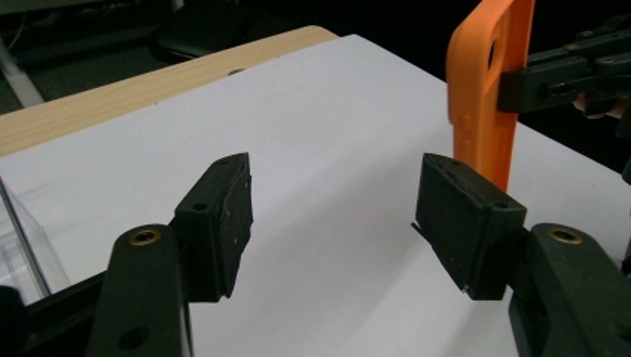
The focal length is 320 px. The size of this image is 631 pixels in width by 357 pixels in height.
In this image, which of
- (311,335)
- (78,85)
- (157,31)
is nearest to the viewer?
(311,335)

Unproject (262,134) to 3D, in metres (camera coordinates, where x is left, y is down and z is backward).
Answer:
(0.062, -0.052, -0.385)

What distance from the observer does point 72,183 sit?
0.30 meters

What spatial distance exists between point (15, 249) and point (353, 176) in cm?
30.5

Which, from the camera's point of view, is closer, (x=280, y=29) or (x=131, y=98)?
(x=131, y=98)

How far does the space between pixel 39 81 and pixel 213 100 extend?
141.6 cm

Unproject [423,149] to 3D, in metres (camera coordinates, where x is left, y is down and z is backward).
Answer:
(-0.138, -0.037, -0.411)

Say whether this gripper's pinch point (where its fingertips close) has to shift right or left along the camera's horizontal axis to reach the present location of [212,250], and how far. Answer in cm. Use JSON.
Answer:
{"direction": "left", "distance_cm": 3.4}

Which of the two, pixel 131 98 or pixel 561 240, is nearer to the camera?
pixel 561 240

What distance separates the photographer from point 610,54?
0.18 metres

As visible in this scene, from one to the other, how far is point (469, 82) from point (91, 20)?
86.42 inches

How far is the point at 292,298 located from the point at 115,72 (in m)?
1.60

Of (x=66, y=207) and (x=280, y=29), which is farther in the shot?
(x=280, y=29)

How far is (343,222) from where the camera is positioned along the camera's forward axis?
12.56 inches

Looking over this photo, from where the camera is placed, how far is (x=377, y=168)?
376 millimetres

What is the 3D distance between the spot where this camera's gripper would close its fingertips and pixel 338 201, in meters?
0.23

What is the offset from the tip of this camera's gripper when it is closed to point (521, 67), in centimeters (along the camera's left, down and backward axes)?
(-9.9, -6.0, -5.7)

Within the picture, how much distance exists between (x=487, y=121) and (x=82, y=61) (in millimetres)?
1814

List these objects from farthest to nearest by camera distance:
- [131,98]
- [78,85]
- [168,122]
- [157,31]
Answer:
1. [78,85]
2. [157,31]
3. [131,98]
4. [168,122]

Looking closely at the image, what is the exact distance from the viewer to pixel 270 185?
337 millimetres

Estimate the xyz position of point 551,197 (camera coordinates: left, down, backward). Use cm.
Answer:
(-28.6, 2.2, -38.7)

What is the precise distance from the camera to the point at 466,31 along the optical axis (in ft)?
0.38

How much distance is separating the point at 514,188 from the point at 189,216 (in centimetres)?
41.5

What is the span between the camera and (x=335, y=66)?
51.5cm

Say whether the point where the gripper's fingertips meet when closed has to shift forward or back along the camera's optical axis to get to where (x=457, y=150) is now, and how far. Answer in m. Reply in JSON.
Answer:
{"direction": "forward", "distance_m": 0.029}

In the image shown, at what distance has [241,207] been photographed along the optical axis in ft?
0.30

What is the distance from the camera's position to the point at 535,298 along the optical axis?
0.07 meters
